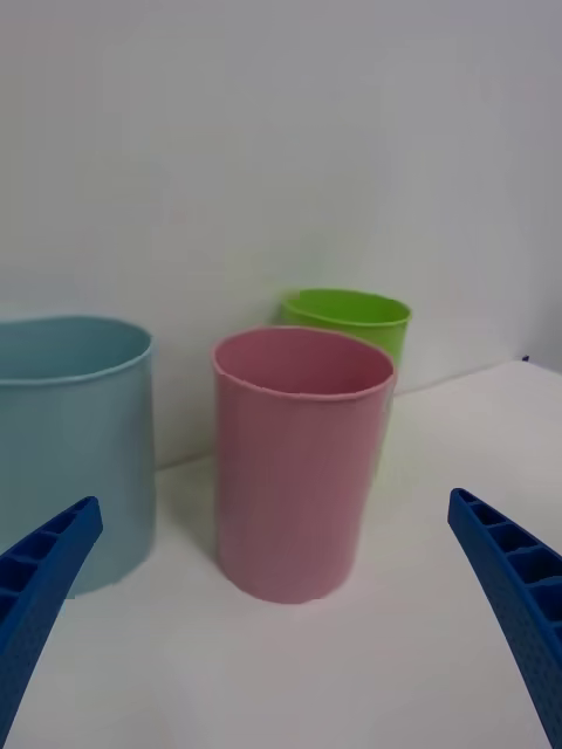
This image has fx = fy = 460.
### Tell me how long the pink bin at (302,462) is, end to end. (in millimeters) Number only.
270

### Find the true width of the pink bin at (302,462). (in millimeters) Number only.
147

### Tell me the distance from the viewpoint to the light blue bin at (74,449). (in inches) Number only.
14.5

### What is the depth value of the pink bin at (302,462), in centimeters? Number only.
36.6

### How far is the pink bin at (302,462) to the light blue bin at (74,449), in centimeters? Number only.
18.3

